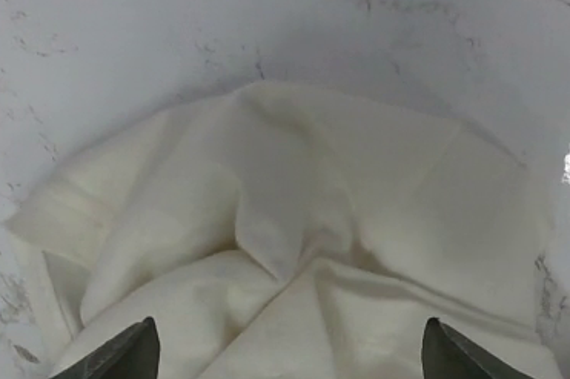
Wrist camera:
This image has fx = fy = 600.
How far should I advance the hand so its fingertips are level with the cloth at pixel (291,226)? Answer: approx. 4.6 centimetres
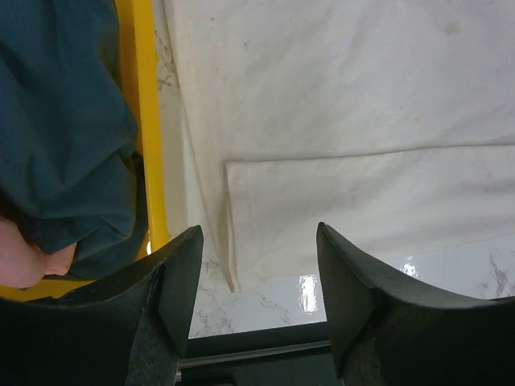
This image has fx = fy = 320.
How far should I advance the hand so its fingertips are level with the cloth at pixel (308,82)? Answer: approx. 18.3 centimetres
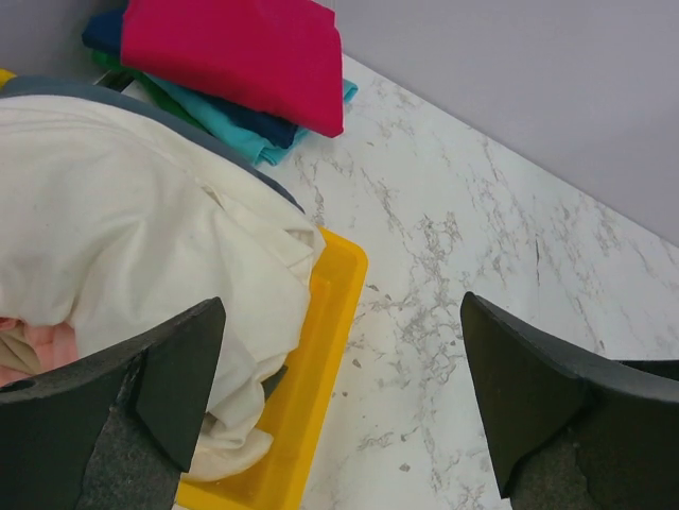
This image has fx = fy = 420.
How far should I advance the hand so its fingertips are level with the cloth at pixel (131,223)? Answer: approx. 8.8 centimetres
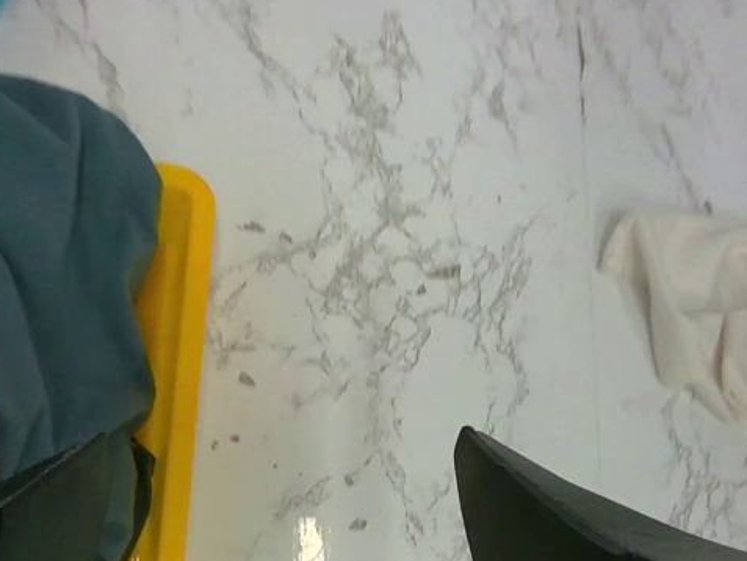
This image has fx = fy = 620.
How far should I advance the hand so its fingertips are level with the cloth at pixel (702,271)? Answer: approx. 25.4 centimetres
